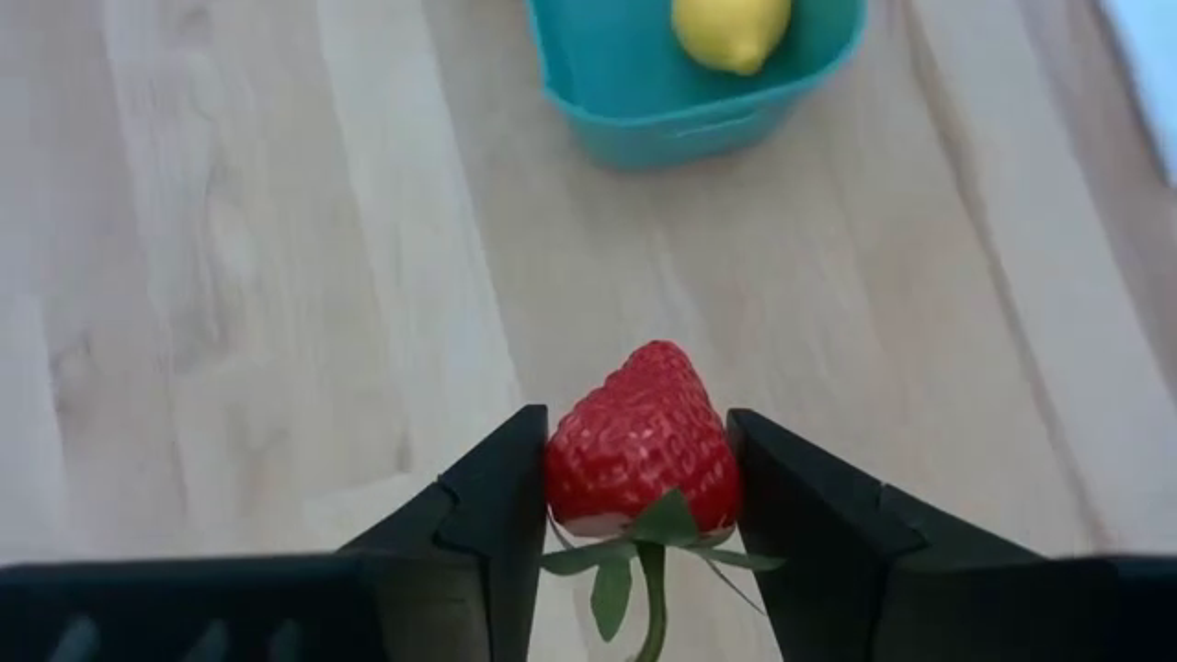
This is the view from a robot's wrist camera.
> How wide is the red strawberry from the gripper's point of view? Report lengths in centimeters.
About 2.7 centimeters
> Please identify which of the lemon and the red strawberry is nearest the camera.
The red strawberry
